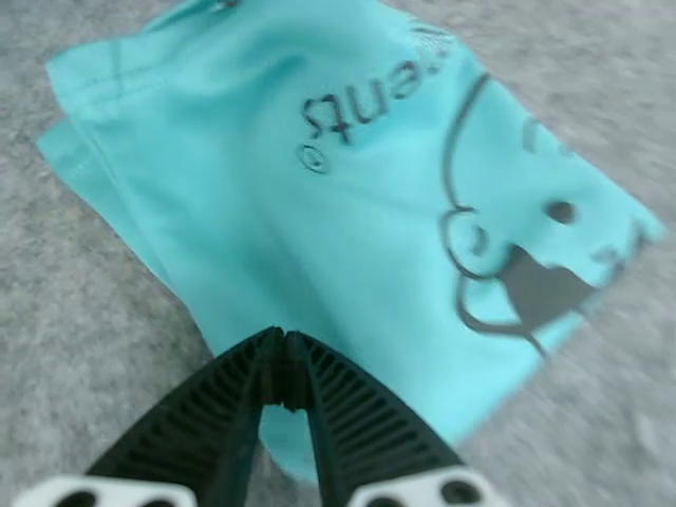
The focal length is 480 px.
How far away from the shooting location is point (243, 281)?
15.3 cm

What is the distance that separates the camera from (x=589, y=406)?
6.62 inches

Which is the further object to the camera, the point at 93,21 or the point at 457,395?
the point at 93,21

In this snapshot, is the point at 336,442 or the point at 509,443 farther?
the point at 509,443

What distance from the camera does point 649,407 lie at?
168 millimetres

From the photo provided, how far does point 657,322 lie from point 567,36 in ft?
0.477

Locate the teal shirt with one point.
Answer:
(349, 211)

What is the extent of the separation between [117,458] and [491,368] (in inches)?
4.02

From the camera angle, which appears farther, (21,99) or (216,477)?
(21,99)

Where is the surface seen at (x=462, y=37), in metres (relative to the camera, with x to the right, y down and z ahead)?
(0.064, -0.104, 0.238)

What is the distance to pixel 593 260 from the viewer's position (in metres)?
0.167

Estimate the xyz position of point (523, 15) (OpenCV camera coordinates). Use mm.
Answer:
(97, -118, 245)

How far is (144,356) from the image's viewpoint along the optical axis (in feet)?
0.575

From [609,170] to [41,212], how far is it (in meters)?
0.240

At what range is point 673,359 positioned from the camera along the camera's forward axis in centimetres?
17.5

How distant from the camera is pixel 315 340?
0.123 m

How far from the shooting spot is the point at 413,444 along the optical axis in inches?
3.43

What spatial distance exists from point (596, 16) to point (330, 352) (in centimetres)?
23.4
